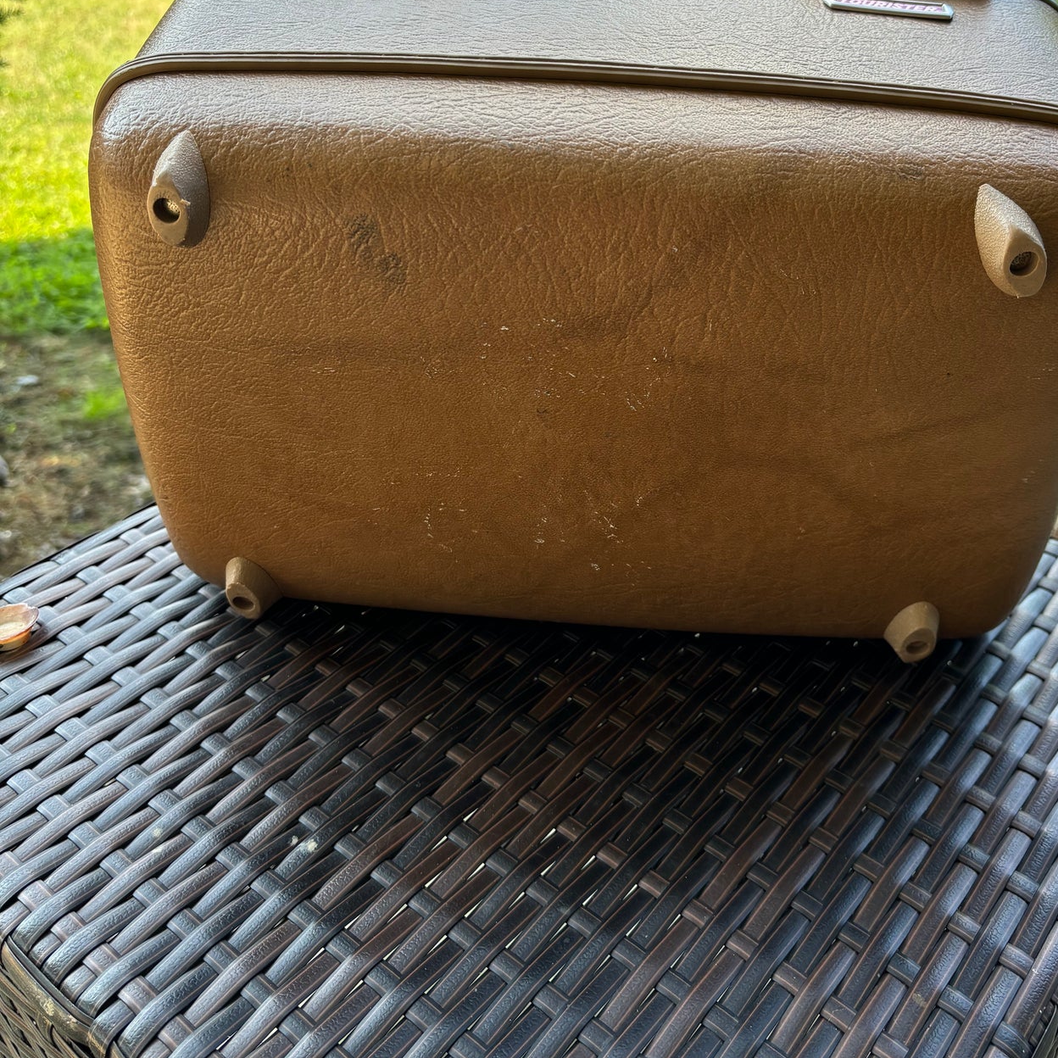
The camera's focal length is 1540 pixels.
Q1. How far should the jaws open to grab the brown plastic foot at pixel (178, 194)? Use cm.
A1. 1.9

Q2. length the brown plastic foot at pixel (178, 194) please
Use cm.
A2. 3.6

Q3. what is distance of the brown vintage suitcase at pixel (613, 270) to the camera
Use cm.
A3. 50.6

